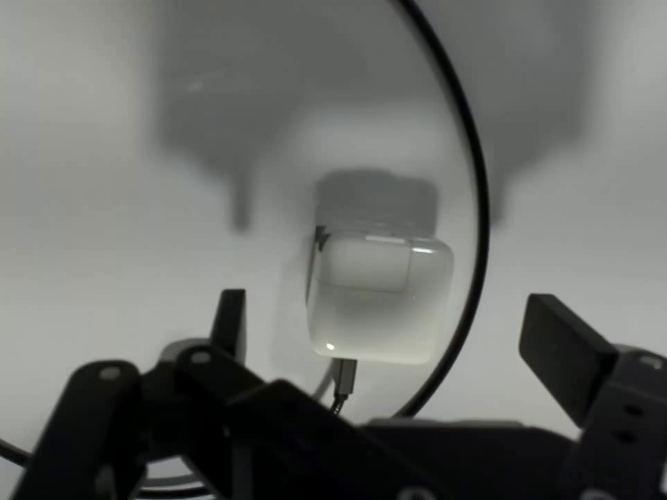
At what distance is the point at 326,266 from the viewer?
173 millimetres

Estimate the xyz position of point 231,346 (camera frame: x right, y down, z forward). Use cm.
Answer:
(-2.5, 2.4, 12.3)

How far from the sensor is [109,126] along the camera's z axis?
179mm

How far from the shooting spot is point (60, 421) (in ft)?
0.29

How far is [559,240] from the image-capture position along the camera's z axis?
212 millimetres

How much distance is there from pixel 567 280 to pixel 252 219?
13.1cm

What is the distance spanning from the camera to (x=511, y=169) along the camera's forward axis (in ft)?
0.66

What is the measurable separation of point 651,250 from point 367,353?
0.13m

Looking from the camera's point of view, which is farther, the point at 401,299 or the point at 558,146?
the point at 558,146

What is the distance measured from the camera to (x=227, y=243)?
196mm

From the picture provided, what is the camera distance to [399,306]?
177 millimetres

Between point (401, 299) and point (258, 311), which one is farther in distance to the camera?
point (258, 311)

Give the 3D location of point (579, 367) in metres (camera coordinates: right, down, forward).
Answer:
(0.062, 0.030, 0.135)

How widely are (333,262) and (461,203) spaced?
63mm

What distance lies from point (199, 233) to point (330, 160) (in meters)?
0.06

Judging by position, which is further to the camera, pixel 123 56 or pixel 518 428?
pixel 123 56

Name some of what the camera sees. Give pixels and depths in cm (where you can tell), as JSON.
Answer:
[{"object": "looped thin black cable", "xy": [482, 208]}, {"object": "small white plastic charger", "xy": [381, 298], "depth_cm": 17.6}]

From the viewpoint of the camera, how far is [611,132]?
0.20m
